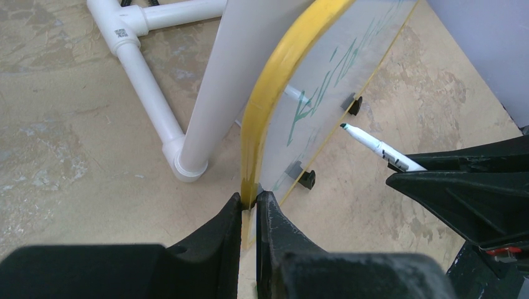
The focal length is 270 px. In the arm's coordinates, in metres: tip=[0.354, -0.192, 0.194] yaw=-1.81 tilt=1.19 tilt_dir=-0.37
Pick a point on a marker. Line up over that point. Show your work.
Marker: at (380, 149)
Spot straight below the gripper: (210, 219)
Offset right in the image ≈ 0.092 m
Offset up in the image ≈ 0.038 m
Image right, in the arm's axes = (cos(yaw), sin(yaw)) = (cos(-1.81), sin(-1.81)) = (-0.237, -0.972)
Image up, in the arm's axes = (-sin(yaw), cos(yaw)) = (0.972, -0.237)
Move = offset right × image right + offset up × image up = 0.092 × (-0.237, -0.972) + 0.038 × (0.972, -0.237) = (0.015, -0.098) m
Goal = tip + move = (0.354, -0.192) + (0.015, -0.098) = (0.369, -0.290) m
Distance to move = √(0.015² + (-0.098)²) = 0.099 m
Lined up to begin with (within 0.02 m)? 0.099 ≥ 0.02, so no
